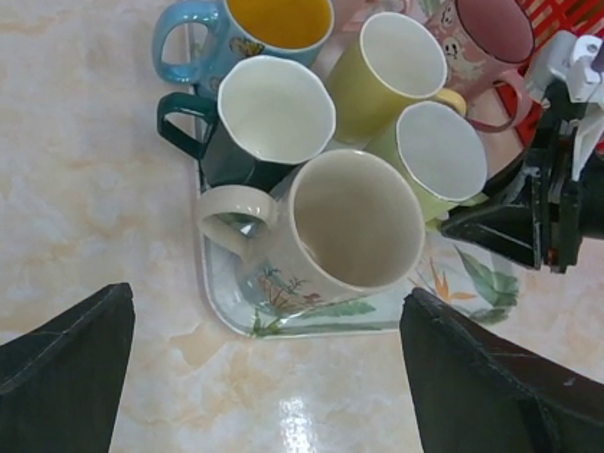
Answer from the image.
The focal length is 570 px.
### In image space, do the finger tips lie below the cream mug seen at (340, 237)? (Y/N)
Y

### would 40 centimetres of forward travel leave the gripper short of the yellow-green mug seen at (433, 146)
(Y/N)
N

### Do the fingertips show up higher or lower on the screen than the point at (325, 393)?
higher

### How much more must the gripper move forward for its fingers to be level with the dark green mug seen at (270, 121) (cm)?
22.9

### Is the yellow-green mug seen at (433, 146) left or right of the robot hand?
right

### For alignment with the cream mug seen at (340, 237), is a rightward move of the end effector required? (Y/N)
Y

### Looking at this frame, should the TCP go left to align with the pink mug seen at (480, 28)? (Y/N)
N

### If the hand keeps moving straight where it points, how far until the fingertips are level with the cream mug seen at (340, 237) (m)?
0.189

